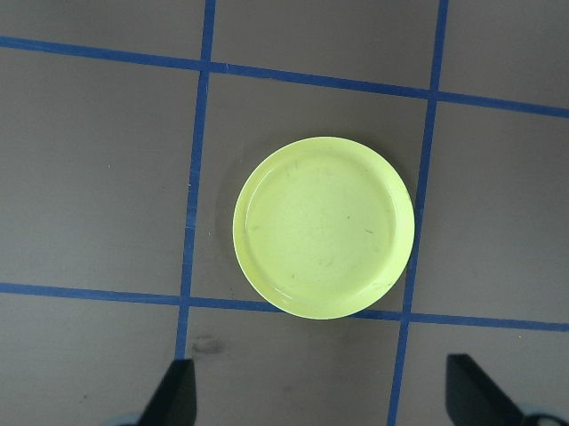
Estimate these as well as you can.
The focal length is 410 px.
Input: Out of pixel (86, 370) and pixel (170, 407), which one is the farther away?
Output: pixel (86, 370)
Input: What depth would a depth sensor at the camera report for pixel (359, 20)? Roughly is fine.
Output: approximately 41 cm
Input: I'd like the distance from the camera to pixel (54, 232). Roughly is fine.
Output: approximately 41 cm
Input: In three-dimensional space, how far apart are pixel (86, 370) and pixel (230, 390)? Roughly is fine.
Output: approximately 15 cm
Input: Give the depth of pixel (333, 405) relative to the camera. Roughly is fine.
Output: approximately 45 cm
